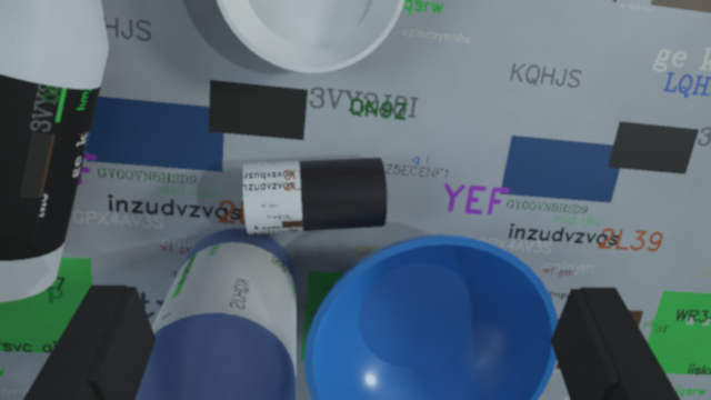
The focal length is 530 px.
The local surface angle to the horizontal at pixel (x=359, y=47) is 61°.
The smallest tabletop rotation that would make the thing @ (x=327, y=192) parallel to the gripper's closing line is 1°.
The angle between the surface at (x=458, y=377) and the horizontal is 44°.
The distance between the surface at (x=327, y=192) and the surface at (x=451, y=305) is 8.2 cm.
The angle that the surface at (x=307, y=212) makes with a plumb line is 80°.
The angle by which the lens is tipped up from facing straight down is 19°.
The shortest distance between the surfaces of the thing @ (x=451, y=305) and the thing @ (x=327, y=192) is 0.7 cm.
